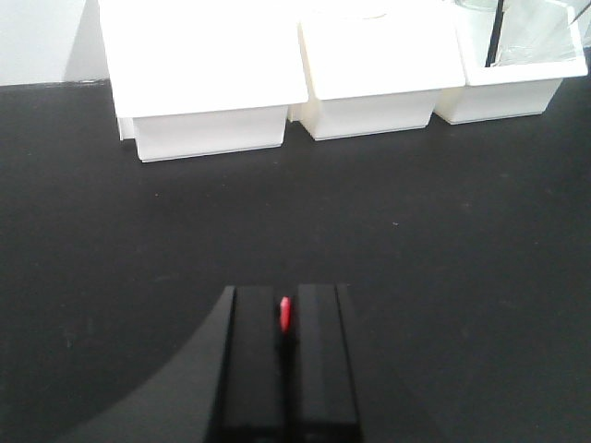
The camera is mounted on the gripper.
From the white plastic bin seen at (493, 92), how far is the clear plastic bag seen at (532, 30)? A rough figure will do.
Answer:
approximately 114 millimeters
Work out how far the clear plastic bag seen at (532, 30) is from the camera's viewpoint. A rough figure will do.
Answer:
approximately 520 millimeters
